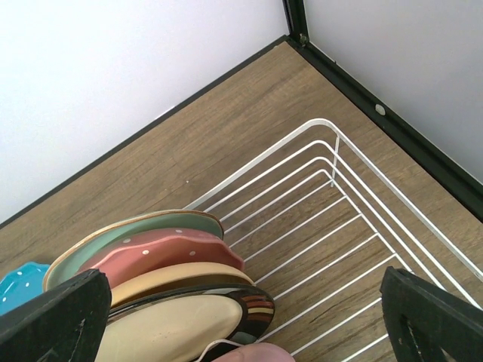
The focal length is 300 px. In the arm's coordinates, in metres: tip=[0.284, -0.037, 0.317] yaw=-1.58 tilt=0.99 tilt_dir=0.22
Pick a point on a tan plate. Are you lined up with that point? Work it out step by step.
Tan plate: at (192, 274)
Spot straight below the gripper: (328, 330)
Error right in the picture ≈ -0.092 m
Error up in the picture ≈ 0.036 m
Picture right, in the arm's axes = (cos(yaw), sin(yaw)) = (cos(-1.58), sin(-1.58)) = (-0.009, -1.000)
Picture up, in the arm's axes = (-sin(yaw), cos(yaw)) = (1.000, -0.009)
Move = error right × picture right + error up × picture up = -0.092 × (-0.009, -1.000) + 0.036 × (1.000, -0.009) = (0.037, 0.092) m
Target = tip + move = (0.284, -0.037) + (0.037, 0.092) = (0.321, 0.055) m
Distance to move = √(0.037² + 0.092²) = 0.099 m
Lined up (within 0.02 m)? 0.099 ≥ 0.02, so no
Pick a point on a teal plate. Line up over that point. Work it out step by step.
Teal plate: at (64, 268)
Spot straight below the gripper: (328, 330)
Error right in the picture ≈ -0.212 m
Error up in the picture ≈ 0.044 m
Picture right, in the arm's axes = (cos(yaw), sin(yaw)) = (cos(-1.58), sin(-1.58)) = (-0.009, -1.000)
Picture up, in the arm's axes = (-sin(yaw), cos(yaw)) = (1.000, -0.009)
Move = error right × picture right + error up × picture up = -0.212 × (-0.009, -1.000) + 0.044 × (1.000, -0.009) = (0.046, 0.212) m
Target = tip + move = (0.284, -0.037) + (0.046, 0.212) = (0.330, 0.175) m
Distance to move = √(0.046² + 0.212²) = 0.217 m
Lined up already (within 0.02 m)? 0.217 ≥ 0.02, so no
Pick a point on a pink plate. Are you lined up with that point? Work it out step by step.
Pink plate: at (146, 252)
Spot straight below the gripper: (328, 330)
Error right in the picture ≈ -0.133 m
Error up in the picture ≈ 0.056 m
Picture right, in the arm's axes = (cos(yaw), sin(yaw)) = (cos(-1.58), sin(-1.58)) = (-0.009, -1.000)
Picture up, in the arm's axes = (-sin(yaw), cos(yaw)) = (1.000, -0.009)
Move = error right × picture right + error up × picture up = -0.133 × (-0.009, -1.000) + 0.056 × (1.000, -0.009) = (0.057, 0.132) m
Target = tip + move = (0.284, -0.037) + (0.057, 0.132) = (0.341, 0.095) m
Distance to move = √(0.057² + 0.132²) = 0.144 m
Lined up (within 0.02 m)? 0.144 ≥ 0.02, so no
